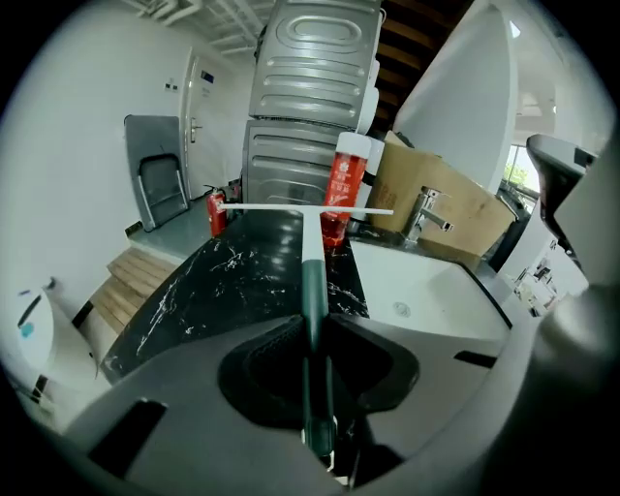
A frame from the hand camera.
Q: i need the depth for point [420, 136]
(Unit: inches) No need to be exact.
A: 42
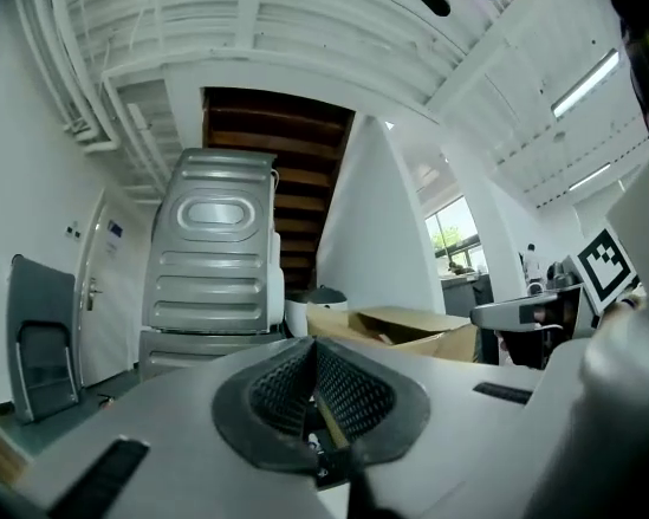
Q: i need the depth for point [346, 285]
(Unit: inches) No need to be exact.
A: 69
